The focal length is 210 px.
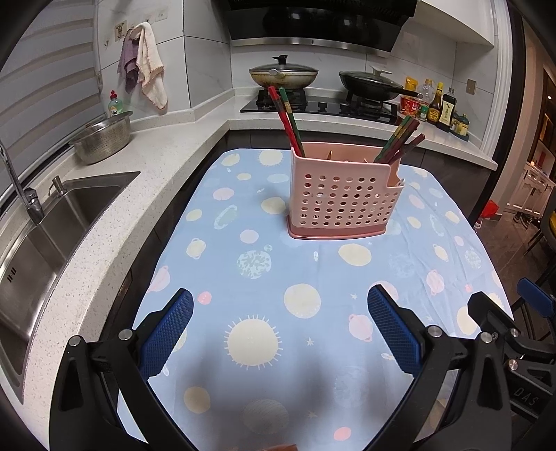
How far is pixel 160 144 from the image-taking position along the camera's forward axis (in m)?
0.545

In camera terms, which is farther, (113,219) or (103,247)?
(113,219)

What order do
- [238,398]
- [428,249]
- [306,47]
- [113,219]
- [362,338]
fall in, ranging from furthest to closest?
[306,47] → [428,249] → [113,219] → [362,338] → [238,398]

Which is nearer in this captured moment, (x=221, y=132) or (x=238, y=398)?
(x=238, y=398)

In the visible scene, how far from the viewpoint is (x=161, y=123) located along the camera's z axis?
0.691m

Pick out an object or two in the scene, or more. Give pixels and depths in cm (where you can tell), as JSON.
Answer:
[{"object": "pink perforated utensil holder", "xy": [342, 198], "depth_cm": 30.0}, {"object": "green chopstick", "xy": [292, 122], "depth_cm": 27.4}, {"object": "steel sink", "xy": [42, 243]}, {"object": "blue planet-print tablecloth", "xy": [278, 278], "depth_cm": 29.7}, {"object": "colander bowl", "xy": [103, 141]}]

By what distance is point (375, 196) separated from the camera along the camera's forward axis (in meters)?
0.306

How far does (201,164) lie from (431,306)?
59.8 centimetres

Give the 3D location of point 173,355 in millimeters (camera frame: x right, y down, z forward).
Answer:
(-131, 162, 205)

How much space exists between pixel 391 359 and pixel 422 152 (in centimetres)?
82.0

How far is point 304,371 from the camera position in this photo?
0.203 meters

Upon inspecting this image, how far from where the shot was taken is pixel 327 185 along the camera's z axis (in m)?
0.286

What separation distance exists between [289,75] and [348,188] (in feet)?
2.336

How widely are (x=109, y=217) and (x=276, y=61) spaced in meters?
1.181

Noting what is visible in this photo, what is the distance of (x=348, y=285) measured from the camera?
288 mm

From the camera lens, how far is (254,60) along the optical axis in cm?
97.0

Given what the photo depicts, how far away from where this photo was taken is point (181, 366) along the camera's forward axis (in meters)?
0.197

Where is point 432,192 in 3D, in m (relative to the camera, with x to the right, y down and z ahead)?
(0.428, -0.090, 0.477)
